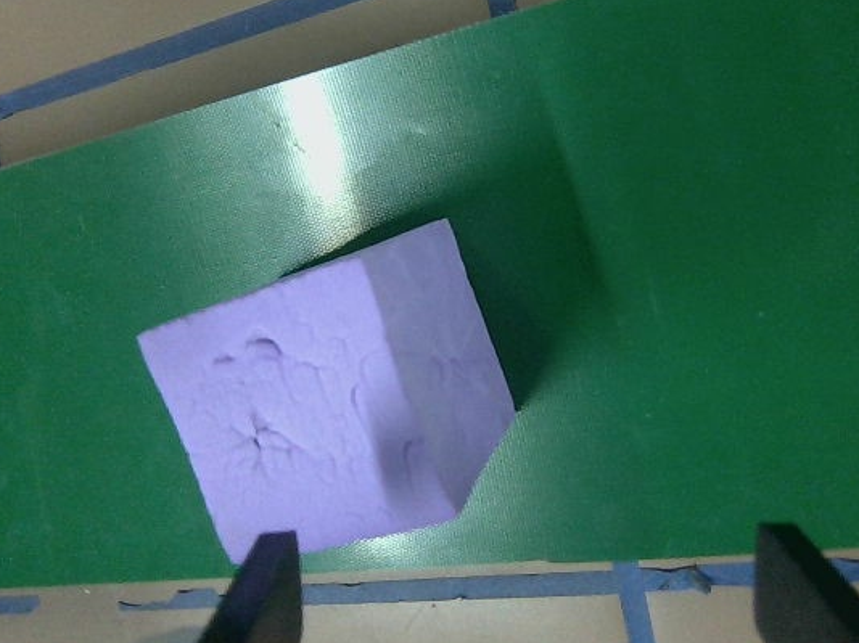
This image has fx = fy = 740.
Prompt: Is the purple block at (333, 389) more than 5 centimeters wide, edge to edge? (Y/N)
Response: Y

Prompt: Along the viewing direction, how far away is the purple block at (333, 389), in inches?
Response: 6.3

